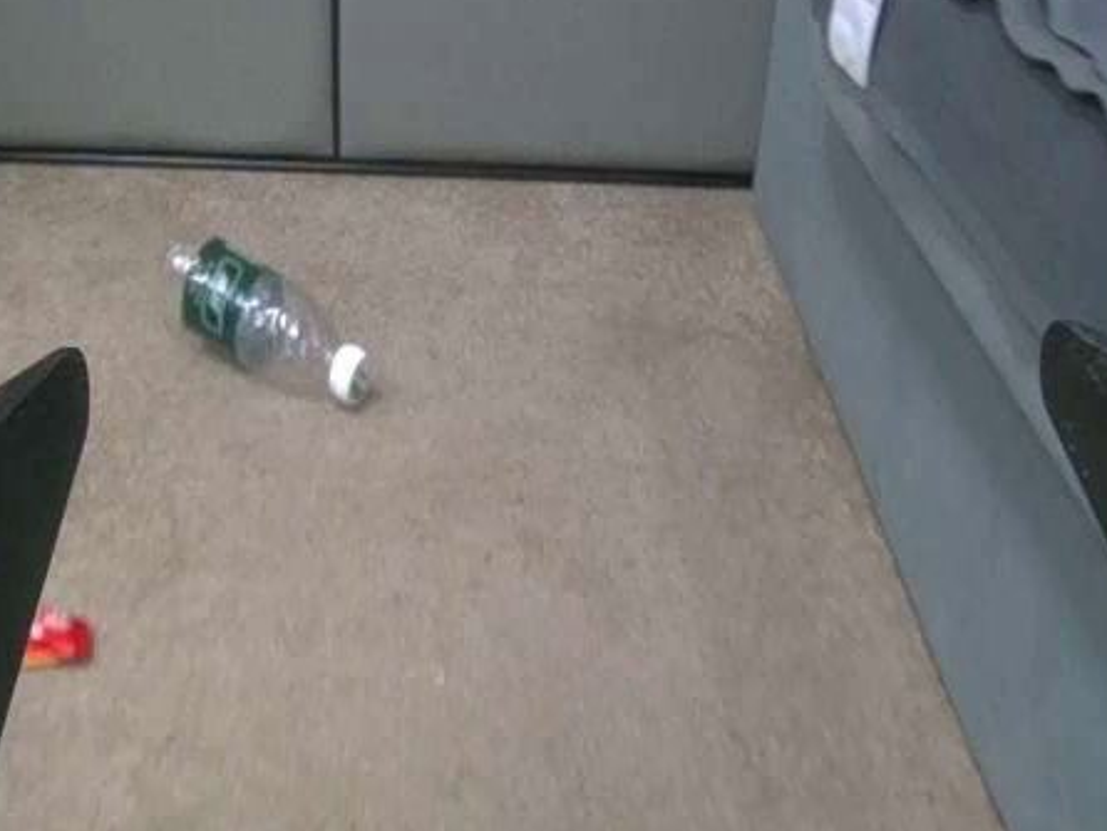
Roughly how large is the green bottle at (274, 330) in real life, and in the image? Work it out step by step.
Physical size ≈ 18.1 cm
Endpoints: (170, 261), (370, 395)
Size in the image = √((370 - 170)² + (395 - 261)²) = 241 px
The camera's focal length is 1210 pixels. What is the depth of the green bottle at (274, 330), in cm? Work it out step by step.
Depth = focal length · physical size / size in the image = 1210 · 18.1 / 241 = 90.9 cm
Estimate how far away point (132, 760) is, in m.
0.646
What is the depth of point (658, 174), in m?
1.152
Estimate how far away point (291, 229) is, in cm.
106.7
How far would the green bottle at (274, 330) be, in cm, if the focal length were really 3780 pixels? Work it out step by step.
Depth = focal length · physical size / size in the image = 3780 · 18.1 / 241 = 283.9 cm
